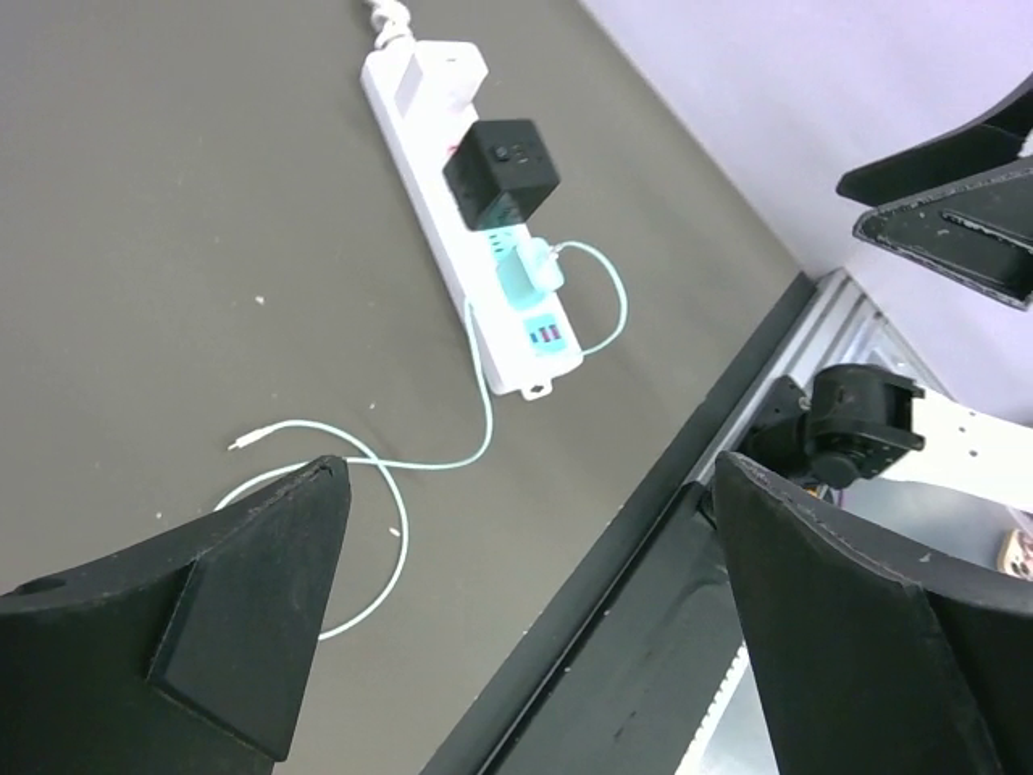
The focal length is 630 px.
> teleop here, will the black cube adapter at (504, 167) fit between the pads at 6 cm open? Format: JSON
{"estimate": false}
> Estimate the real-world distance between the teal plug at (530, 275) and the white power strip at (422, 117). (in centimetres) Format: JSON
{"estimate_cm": 15.8}
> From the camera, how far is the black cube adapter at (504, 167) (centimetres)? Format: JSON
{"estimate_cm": 46.0}
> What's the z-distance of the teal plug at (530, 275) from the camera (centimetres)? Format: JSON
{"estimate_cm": 47.9}
